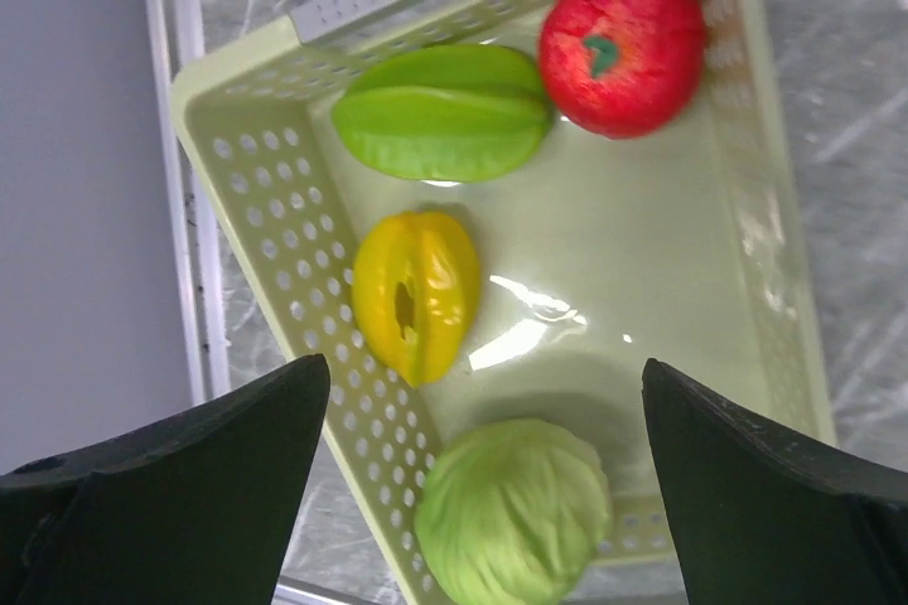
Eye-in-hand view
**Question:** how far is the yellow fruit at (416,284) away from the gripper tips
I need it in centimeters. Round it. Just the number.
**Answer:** 11

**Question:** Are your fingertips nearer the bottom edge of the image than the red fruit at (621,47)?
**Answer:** yes

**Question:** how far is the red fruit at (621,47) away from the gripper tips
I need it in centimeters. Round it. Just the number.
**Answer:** 12

